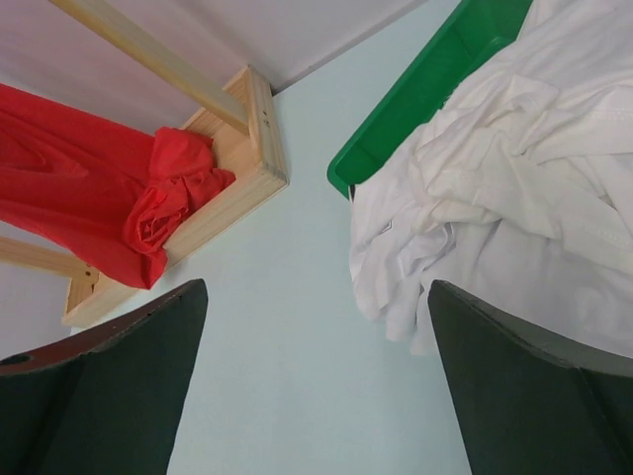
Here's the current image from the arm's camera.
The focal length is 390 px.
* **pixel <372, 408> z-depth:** 364 mm
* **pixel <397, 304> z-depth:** 308 mm
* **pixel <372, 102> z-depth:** 499 mm
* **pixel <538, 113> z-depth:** 216 mm
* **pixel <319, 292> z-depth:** 448 mm
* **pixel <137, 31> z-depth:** 451 mm
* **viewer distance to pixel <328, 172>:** 416 mm
